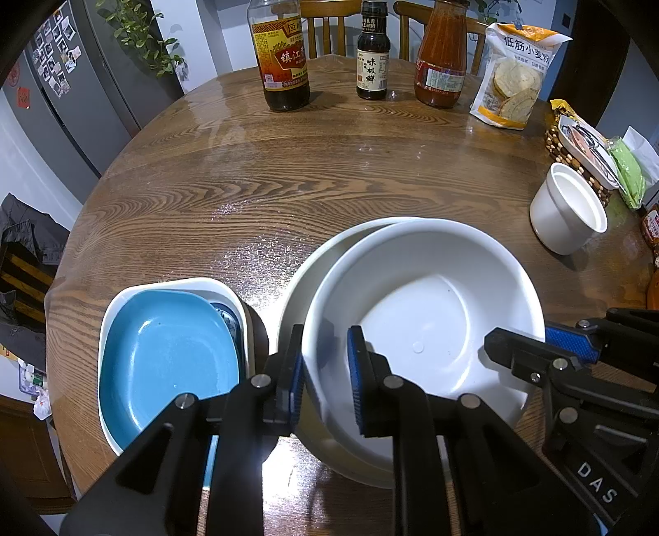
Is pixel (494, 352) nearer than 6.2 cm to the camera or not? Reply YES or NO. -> NO
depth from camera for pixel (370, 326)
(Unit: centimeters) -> 14.0 cm
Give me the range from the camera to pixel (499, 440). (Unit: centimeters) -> 4.7 cm
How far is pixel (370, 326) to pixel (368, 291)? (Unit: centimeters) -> 2.2 cm
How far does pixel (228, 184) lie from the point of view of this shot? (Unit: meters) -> 0.239 m
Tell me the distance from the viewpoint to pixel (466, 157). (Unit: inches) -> 9.6 in
